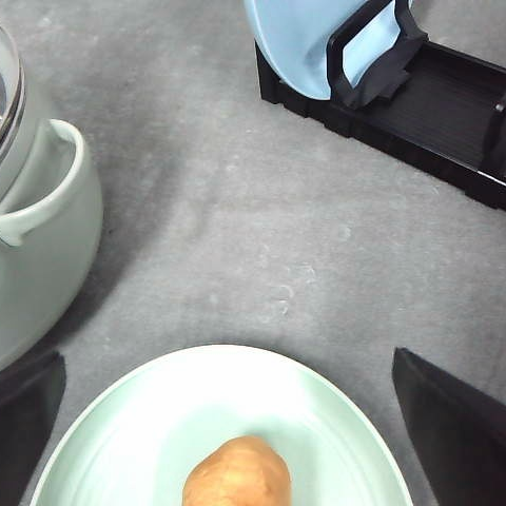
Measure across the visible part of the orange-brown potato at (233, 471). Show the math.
Physical size ~ 4.7 cm
Edge pixels: (193, 471), (288, 471)
Apparent size = 288 - 193 = 95 px
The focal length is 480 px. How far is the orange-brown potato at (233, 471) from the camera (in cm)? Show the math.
Depth = focal length * physical size / apparent size = 480 * 4.7 / 95 = 23.7 cm
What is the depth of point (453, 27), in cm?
44.5
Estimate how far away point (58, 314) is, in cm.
31.4
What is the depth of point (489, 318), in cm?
30.1
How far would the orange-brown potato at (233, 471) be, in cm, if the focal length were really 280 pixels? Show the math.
Depth = focal length * physical size / apparent size = 280 * 4.7 / 95 = 13.9 cm
